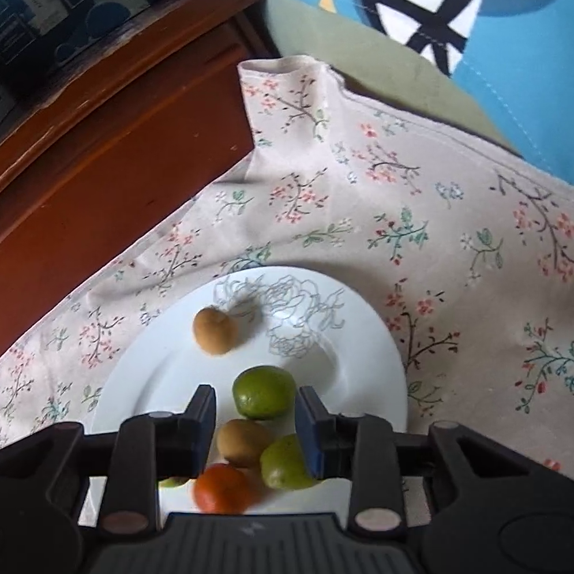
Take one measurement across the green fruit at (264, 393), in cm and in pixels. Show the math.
Actual size ≈ 2.8 cm
Endpoints: (264, 365), (264, 419)
Size in the image = 419 - 365 = 54 px
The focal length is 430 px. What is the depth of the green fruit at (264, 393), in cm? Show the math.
Depth = focal length · actual size / size in the image = 430 · 2.8 / 54 = 22.3 cm
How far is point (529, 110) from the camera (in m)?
0.118
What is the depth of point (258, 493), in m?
0.189
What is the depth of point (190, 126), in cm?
33.6
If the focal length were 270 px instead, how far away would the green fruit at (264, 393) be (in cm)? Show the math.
Depth = focal length · actual size / size in the image = 270 · 2.8 / 54 = 14.0 cm
